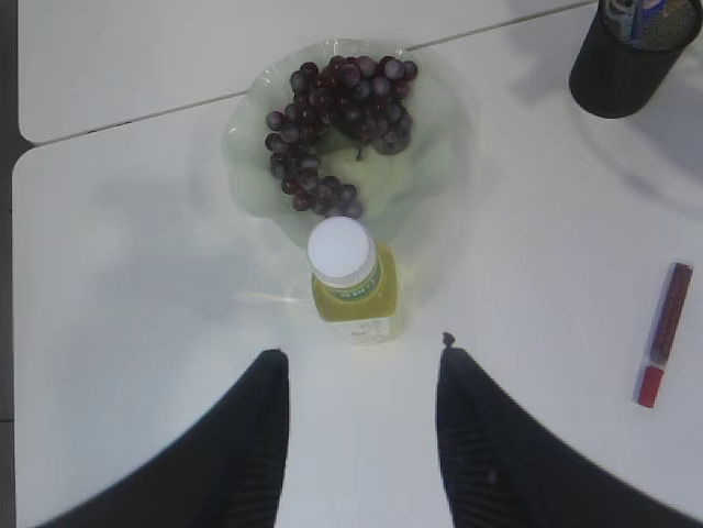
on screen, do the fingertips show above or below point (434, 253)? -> below
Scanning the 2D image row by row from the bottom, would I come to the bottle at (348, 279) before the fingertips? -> no
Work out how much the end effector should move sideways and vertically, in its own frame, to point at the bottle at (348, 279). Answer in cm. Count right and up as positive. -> [-0.6, -6.0]
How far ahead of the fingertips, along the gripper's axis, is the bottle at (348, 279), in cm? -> 19.0
